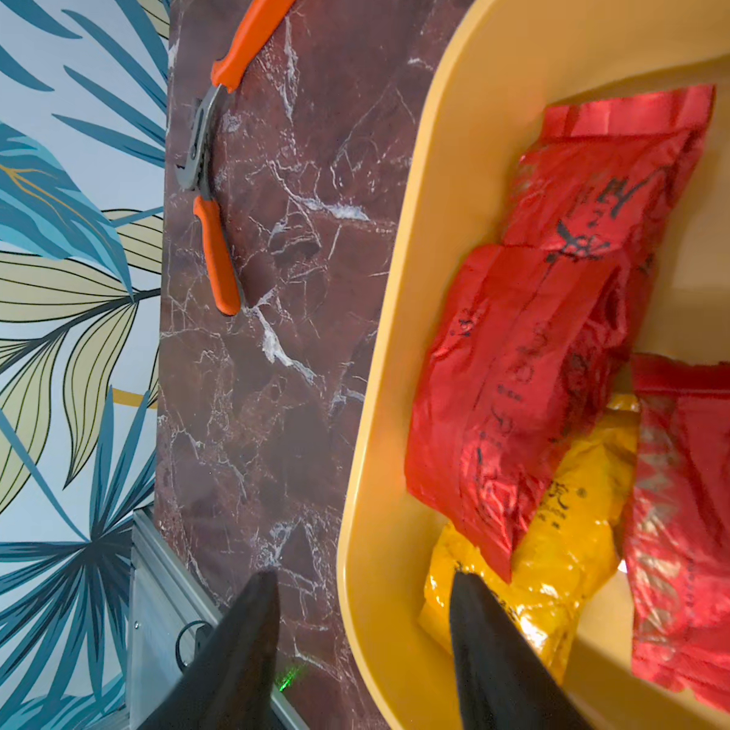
Input: From the camera's point of view, which is nearer: the table seen at (294, 315) or the yellow sachet seen at (566, 544)?
Output: the yellow sachet
Input: What's the grasp width for the red sachet seen at (513, 380)?
Output: 6.1 centimeters
Input: What's the distance from my viewpoint to the red sachet seen at (513, 380)?
Output: 12.5 centimeters
Input: how far between the table seen at (294, 315) and the red sachet seen at (513, 380)
Output: 19.5 centimeters
